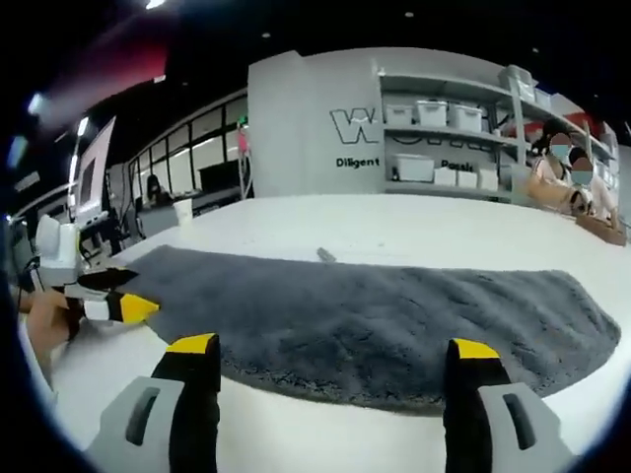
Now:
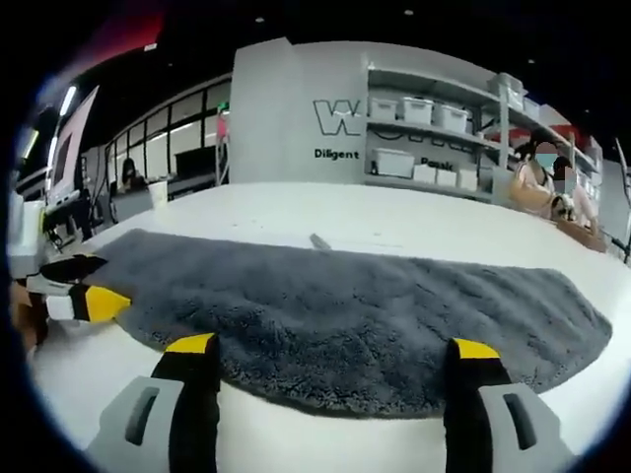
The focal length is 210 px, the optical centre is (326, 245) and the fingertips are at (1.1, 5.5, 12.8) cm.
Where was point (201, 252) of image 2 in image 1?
[221, 267]
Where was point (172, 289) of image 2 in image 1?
[194, 297]
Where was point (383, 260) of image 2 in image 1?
[378, 270]
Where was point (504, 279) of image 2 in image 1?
[499, 285]
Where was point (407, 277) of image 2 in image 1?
[400, 285]
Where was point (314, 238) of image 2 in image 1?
[320, 252]
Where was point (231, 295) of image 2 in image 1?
[243, 303]
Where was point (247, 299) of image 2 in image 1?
[256, 306]
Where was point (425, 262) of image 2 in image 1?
[416, 271]
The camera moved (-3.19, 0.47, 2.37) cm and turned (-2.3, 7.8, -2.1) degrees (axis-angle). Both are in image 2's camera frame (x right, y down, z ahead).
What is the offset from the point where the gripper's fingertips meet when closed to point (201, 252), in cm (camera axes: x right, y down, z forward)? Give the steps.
Same point in image 1: (221, 267)
Lens distortion: too large to triangulate
Depth ≈ 22.4 cm
Right of the camera ≈ -15.3 cm
Down from the camera ≈ 0.8 cm
From the fingertips = (right, down, depth) - fingertips = (-15.3, 0.8, 22.4) - (1.1, 5.5, 12.8) = (-16.4, -4.7, 9.6) cm
Between the fingers? no
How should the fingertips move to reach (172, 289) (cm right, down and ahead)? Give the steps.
Same point in image 1: (194, 297)
Lens distortion: too large to triangulate
Depth ≈ 15.2 cm
Right of the camera ≈ -14.3 cm
Down from the camera ≈ 4.0 cm
From the fingertips = (right, down, depth) - fingertips = (-14.3, 4.0, 15.2) - (1.1, 5.5, 12.8) = (-15.4, -1.5, 2.4) cm
Between the fingers? no
